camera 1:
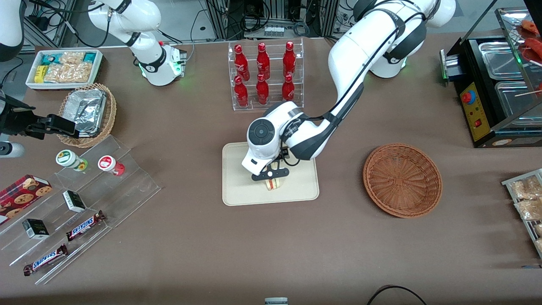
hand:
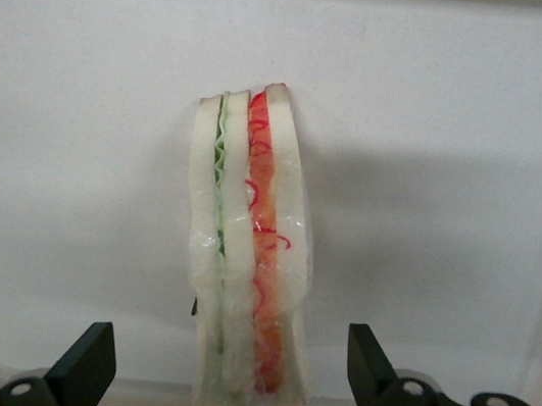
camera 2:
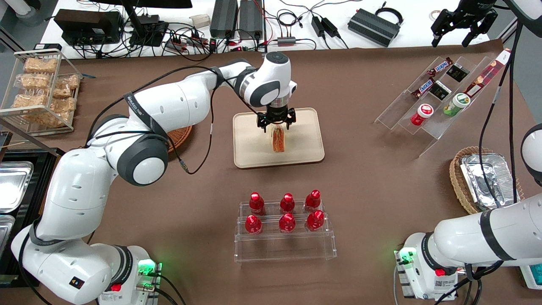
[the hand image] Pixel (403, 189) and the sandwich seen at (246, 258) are 4.3 inches apart.
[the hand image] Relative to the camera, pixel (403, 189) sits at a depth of 8.7 inches.
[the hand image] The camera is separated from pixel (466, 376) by 10.1 inches.
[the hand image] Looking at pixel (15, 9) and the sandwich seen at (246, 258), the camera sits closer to the sandwich seen at (246, 258).
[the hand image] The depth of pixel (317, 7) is 7.7 inches.
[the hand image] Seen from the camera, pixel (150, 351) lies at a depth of 10.1 inches.
